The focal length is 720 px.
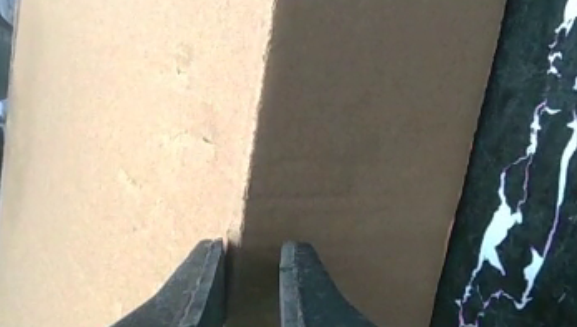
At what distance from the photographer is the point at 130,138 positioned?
0.651 feet

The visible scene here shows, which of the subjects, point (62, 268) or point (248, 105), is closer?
point (248, 105)

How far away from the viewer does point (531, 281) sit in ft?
0.51

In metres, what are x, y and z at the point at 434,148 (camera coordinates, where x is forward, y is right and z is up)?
(0.164, 0.033, 0.003)

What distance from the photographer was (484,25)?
0.529 ft

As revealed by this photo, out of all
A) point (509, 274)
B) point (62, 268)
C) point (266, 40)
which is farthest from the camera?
point (62, 268)

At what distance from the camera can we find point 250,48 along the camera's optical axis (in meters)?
0.14

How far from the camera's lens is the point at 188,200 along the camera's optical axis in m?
0.16

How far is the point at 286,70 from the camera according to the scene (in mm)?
138

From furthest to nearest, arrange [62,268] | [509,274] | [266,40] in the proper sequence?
[62,268]
[509,274]
[266,40]

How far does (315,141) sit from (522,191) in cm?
5.0

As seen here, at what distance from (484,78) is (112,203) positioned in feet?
0.37

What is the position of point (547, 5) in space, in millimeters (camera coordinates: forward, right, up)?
(156, 56, 34)

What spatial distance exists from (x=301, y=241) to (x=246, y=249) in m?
0.01

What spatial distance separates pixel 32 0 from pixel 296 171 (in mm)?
221

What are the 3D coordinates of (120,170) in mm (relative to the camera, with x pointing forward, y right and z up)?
(205, -48, -2)

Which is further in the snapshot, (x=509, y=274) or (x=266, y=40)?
(x=509, y=274)

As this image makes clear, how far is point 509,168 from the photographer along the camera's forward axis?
0.16 meters

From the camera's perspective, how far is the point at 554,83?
6.05 inches

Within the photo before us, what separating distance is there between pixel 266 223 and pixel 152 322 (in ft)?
0.17

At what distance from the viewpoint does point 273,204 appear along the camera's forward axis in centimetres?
14.5

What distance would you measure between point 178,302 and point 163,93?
0.273 ft
